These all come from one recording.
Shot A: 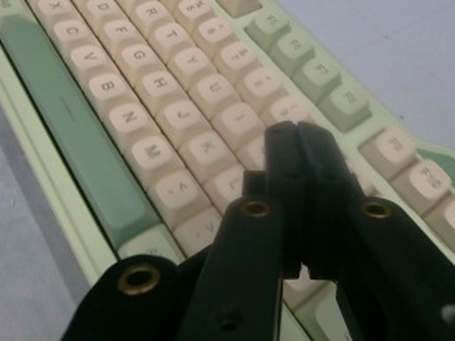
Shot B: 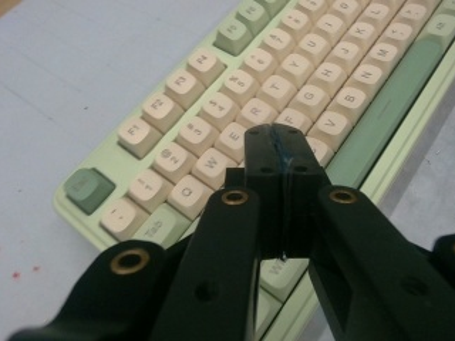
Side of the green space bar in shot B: right.
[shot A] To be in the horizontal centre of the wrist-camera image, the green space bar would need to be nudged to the right.
